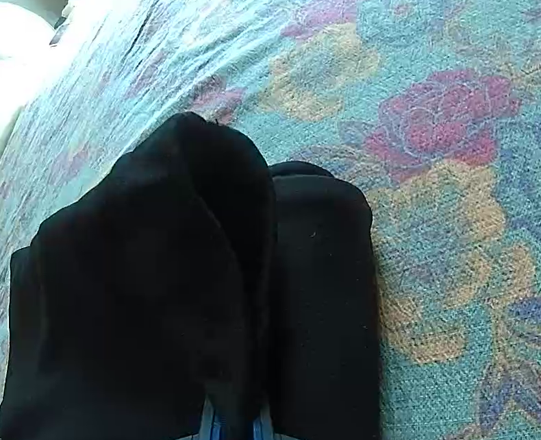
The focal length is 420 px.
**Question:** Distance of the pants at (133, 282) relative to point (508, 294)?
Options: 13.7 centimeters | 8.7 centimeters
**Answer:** 13.7 centimeters

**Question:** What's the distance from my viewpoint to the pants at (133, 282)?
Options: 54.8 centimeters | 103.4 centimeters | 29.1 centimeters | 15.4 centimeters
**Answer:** 15.4 centimeters

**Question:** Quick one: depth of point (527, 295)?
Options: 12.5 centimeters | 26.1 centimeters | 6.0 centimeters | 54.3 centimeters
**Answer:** 12.5 centimeters

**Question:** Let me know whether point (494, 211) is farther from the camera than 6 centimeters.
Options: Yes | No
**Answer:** Yes

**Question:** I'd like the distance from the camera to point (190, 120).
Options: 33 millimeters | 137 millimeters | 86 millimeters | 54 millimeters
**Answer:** 137 millimeters

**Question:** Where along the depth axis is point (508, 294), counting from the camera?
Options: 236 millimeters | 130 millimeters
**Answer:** 130 millimeters

